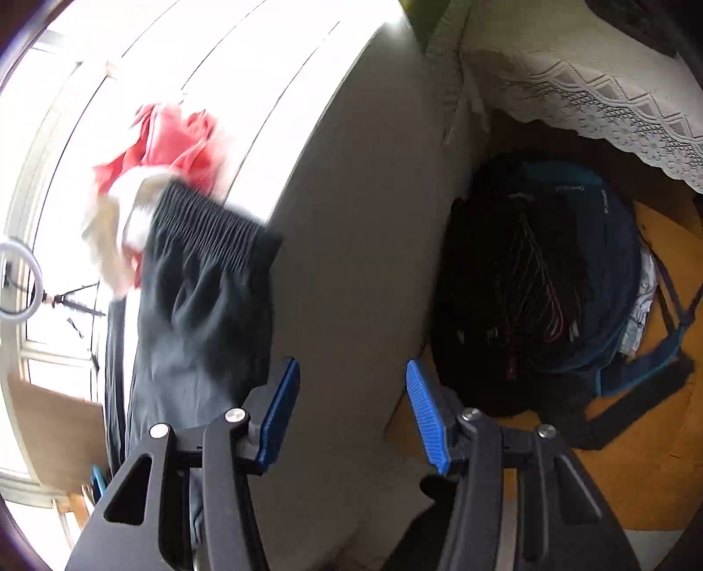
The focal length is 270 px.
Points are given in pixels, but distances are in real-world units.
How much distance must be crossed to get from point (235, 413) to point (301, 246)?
0.088m

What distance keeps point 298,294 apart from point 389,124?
12.9 cm

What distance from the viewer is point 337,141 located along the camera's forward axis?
0.136m

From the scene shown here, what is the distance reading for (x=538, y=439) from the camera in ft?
0.195

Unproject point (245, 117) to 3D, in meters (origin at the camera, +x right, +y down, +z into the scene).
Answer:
(-0.098, -0.164, 0.199)

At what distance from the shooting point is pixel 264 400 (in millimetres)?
81

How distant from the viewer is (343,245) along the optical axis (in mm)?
154

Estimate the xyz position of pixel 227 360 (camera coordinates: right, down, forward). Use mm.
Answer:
(-56, 31, 113)

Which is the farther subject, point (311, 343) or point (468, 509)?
point (311, 343)

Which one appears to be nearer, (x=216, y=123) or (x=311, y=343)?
(x=311, y=343)

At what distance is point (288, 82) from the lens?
0.574 ft

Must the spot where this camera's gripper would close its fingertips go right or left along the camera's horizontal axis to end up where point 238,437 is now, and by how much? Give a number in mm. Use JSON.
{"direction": "left", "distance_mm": 34}

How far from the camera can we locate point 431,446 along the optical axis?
7.3 cm

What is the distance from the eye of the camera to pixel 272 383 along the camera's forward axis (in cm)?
9.1

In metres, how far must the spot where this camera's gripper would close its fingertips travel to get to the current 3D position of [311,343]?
0.032

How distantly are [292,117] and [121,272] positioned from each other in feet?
0.790

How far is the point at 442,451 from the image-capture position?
0.065 meters

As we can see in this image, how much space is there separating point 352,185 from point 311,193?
1.15 inches

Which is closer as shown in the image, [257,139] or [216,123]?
[257,139]

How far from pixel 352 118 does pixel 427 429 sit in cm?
16.4

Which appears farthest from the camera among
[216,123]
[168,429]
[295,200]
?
[216,123]

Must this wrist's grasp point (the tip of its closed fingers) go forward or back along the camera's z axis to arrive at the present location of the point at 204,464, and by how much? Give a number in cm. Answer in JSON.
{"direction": "back", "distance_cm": 7.7}

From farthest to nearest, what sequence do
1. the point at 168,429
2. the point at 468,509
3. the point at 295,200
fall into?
1. the point at 295,200
2. the point at 168,429
3. the point at 468,509

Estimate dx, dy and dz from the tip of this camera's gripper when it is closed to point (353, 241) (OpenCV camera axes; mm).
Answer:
(0, -68, 30)

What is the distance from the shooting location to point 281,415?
0.268 ft

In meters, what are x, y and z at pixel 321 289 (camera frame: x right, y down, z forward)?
(-0.016, -0.002, 0.149)

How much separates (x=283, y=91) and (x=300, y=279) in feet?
0.556
